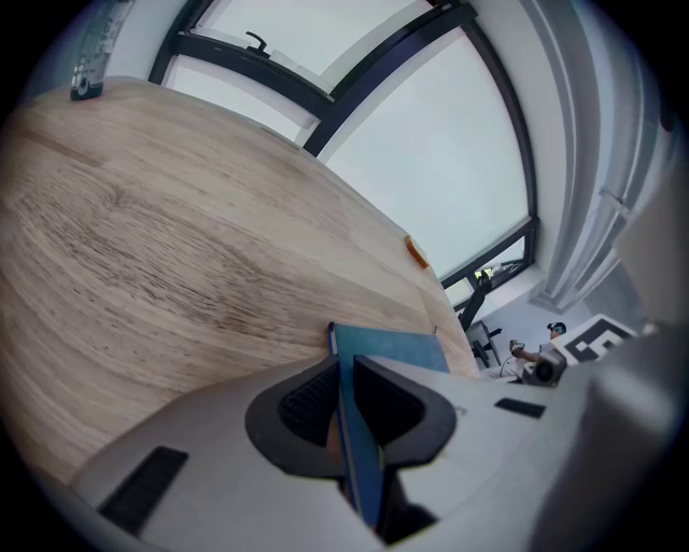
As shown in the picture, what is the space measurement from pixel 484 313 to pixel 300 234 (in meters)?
2.565

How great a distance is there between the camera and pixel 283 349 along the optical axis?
0.091m

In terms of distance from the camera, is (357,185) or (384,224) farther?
(357,185)

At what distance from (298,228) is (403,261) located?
274 millimetres

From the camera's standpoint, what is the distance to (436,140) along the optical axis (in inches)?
25.30

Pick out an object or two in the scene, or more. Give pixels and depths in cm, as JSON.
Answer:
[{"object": "notebook", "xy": [389, 352], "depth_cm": 13.8}]

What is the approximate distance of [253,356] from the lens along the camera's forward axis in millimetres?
77

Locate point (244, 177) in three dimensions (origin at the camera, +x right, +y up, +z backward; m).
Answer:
(-0.115, 0.115, -0.155)

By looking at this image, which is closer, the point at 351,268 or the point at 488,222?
the point at 351,268

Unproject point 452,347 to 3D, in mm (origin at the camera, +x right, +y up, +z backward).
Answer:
(238, -156, -298)

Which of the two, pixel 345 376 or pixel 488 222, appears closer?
pixel 345 376

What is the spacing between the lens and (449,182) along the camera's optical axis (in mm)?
824

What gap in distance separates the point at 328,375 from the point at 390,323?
4.45 inches

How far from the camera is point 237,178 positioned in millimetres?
146

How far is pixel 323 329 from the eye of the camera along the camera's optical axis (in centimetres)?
12.0

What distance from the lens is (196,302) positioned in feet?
0.231

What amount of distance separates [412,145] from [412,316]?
0.895 m

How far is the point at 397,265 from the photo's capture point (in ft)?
1.058
